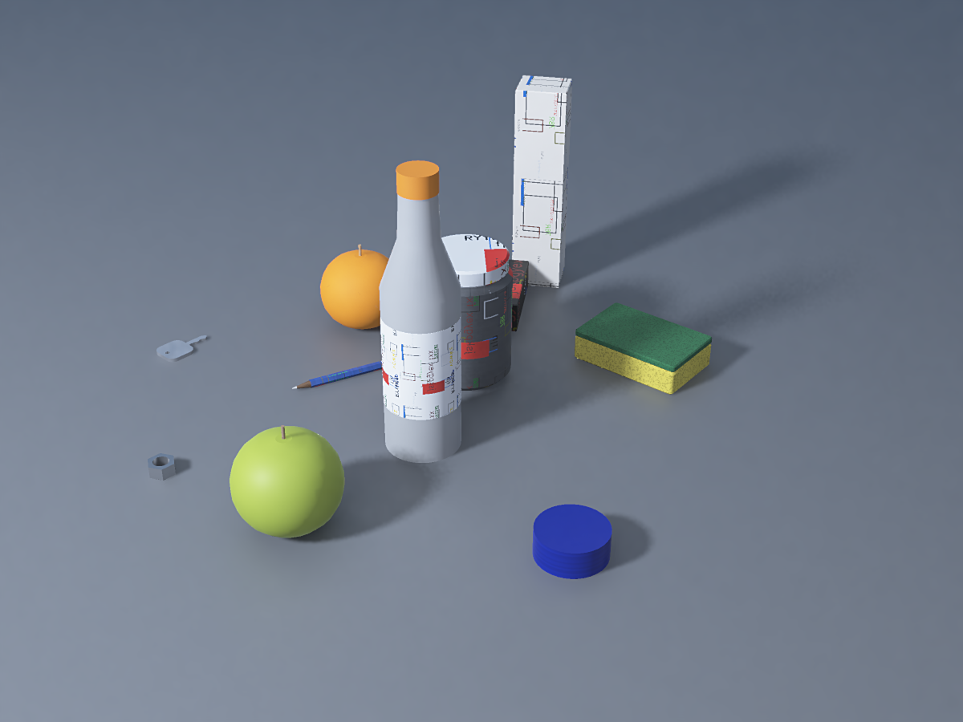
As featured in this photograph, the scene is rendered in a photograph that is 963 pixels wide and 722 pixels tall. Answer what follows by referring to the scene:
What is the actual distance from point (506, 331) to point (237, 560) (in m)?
0.306

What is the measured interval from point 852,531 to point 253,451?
0.430m

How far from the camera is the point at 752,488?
0.990 metres

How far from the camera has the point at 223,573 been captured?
0.904 metres

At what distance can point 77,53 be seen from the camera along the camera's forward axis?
184.9cm

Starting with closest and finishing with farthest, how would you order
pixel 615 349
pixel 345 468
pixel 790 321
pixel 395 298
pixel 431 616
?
1. pixel 431 616
2. pixel 395 298
3. pixel 345 468
4. pixel 615 349
5. pixel 790 321

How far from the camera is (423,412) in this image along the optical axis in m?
0.992

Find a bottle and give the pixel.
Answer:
(420,326)

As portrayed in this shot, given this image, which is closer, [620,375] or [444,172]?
[620,375]

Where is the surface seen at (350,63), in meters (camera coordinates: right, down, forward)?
(-0.181, -0.410, 1.817)

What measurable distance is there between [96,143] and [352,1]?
2.118 ft

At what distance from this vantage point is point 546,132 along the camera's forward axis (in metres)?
1.181

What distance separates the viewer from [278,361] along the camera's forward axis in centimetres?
114.3

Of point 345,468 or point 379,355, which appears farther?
point 379,355

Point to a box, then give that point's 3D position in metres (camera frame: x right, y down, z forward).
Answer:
(541, 176), at (0.055, -0.168, 1.204)

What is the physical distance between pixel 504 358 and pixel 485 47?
89.6 centimetres

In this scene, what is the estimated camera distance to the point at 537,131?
46.55 inches

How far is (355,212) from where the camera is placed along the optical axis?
1.405 meters

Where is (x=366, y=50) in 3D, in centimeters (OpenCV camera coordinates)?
(-16.3, -43.9, 186.5)
